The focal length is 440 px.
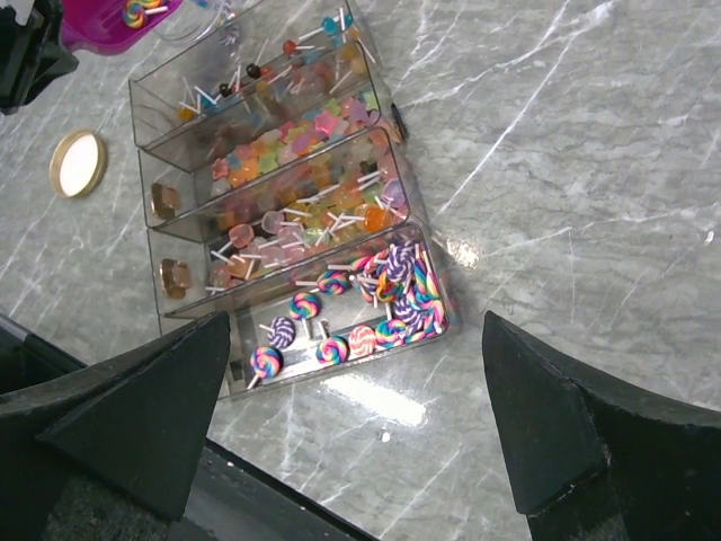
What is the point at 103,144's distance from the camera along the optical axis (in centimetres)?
52.3

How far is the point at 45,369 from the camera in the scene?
49.3 cm

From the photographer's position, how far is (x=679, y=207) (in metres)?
0.292

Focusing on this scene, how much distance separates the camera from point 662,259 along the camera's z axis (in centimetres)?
29.1

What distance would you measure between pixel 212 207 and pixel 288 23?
0.216m

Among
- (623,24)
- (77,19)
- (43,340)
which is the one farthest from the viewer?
(43,340)

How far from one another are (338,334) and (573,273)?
0.612ft

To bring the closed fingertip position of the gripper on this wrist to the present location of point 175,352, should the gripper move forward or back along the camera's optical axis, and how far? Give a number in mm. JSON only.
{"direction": "back", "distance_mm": 41}

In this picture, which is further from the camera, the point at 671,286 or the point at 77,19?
the point at 77,19

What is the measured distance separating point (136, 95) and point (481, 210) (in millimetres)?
344

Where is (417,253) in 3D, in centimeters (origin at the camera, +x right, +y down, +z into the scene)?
(3.5, -1.1, 32.4)

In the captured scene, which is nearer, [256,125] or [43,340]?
[256,125]

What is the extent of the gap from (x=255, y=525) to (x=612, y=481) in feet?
1.237

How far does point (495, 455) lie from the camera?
31.1cm

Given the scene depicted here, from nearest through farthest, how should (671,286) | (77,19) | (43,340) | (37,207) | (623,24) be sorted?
(671,286), (623,24), (77,19), (43,340), (37,207)

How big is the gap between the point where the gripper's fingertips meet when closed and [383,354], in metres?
0.198

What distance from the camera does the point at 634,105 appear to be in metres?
0.313

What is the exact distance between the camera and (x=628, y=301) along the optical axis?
0.295 meters

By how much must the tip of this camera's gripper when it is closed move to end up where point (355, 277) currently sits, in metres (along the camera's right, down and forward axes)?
(-0.005, -0.011, 0.198)

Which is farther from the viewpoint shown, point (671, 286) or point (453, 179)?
point (453, 179)

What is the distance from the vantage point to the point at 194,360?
0.120m

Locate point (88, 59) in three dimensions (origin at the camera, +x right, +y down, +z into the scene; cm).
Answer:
(-36.3, -27.0, 56.6)

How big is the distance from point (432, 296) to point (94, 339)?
38.9 centimetres

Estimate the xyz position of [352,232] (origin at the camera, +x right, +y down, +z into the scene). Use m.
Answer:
(-0.014, -0.029, 0.360)

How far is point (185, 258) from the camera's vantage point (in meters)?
0.411

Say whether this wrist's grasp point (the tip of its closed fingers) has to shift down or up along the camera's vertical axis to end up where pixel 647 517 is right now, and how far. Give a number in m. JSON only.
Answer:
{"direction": "down", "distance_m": 0.017}

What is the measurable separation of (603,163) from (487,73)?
11.9 centimetres
